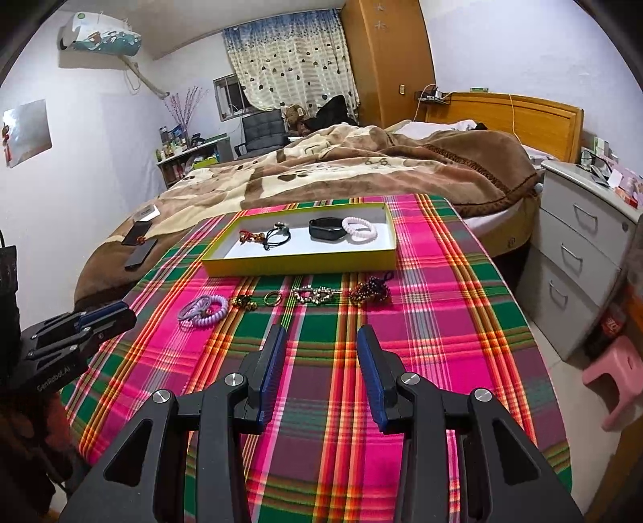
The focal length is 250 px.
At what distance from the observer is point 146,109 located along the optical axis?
1.706 meters

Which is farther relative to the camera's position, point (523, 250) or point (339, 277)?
point (523, 250)

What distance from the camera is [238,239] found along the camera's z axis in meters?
0.451

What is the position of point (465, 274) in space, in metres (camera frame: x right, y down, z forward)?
(0.184, 0.006, 0.272)

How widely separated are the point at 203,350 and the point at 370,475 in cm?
21.0

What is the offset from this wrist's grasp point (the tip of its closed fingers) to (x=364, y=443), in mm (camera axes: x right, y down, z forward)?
(32, 91, 17)

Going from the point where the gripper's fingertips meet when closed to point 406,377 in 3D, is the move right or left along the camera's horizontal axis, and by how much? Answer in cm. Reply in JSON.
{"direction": "right", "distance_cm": 2.9}

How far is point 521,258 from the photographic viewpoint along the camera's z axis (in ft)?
2.360

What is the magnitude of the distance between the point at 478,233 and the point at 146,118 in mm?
2946

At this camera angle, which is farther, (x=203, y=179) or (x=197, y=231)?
(x=203, y=179)

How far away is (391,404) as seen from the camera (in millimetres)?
70

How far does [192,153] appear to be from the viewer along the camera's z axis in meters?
2.178

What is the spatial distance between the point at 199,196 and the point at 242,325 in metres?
0.901

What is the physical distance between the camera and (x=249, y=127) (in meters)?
2.278

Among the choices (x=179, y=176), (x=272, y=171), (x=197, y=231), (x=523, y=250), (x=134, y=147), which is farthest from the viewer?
(x=179, y=176)

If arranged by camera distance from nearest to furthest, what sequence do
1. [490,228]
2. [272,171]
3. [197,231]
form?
[197,231] → [490,228] → [272,171]

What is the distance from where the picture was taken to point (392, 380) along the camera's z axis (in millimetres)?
76

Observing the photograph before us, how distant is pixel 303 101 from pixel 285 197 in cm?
215.9

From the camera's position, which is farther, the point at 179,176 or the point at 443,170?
the point at 179,176

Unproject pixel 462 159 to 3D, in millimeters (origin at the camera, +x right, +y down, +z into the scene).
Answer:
(551, -426, 768)

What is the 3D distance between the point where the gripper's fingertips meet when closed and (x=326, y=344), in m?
0.108

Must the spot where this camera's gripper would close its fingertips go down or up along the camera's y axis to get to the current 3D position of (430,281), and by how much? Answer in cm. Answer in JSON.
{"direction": "up", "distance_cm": 2.2}

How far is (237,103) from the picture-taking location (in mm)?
2211

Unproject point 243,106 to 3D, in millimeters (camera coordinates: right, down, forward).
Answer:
(-855, -1824, 2232)

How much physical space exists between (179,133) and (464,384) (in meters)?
3.121

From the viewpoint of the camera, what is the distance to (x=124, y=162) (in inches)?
59.76

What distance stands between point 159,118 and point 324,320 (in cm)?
305.4
